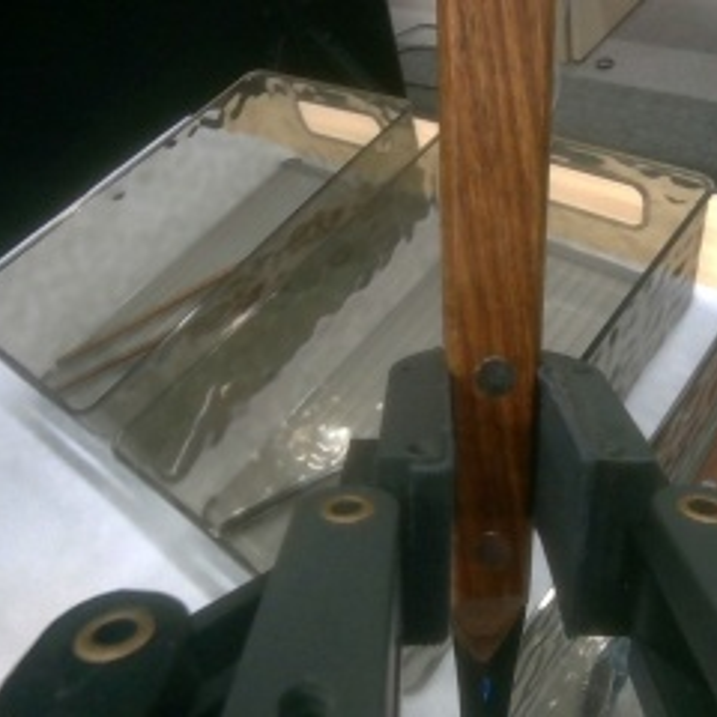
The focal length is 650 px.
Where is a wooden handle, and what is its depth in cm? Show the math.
Location: (491, 31)
Edges: (446, 330), (539, 330)
Size in the image = 539 - 446 = 93 px
Actual size ≈ 1.2 cm
Depth = focal length * actual size / size in the image = 650 * 1.2 / 93 = 8.4 cm
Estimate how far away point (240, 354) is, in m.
0.33
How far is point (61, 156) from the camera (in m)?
1.09
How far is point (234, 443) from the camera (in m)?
0.36
